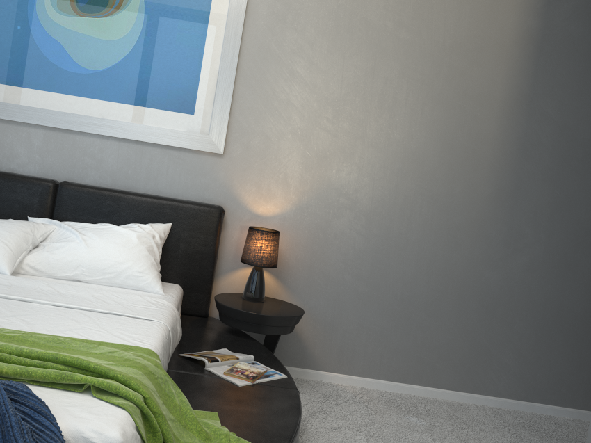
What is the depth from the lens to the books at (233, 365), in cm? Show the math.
Edge pixels: (179, 354), (286, 377)
Real size across the line of sight ≈ 48.1 cm
Size in pixels = √((286 − 179)² + (377 − 354)²) = 109 px
Focal length ≈ 620 px
Depth = focal length × real size / size in pixels = 620 × 48.1 / 109 = 273.6 cm
